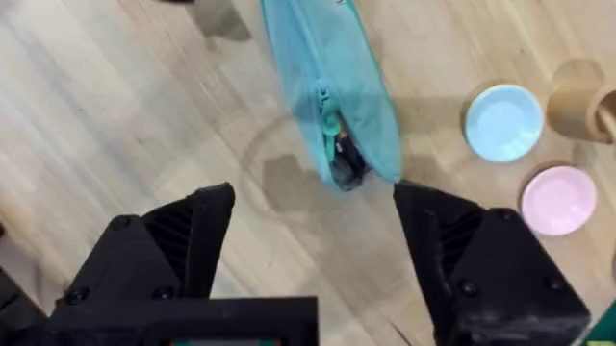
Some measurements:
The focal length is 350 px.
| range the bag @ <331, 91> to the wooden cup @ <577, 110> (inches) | 9 |
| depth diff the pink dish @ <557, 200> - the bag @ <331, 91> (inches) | 4 |
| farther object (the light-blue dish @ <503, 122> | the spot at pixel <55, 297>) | spot at pixel <55, 297> |
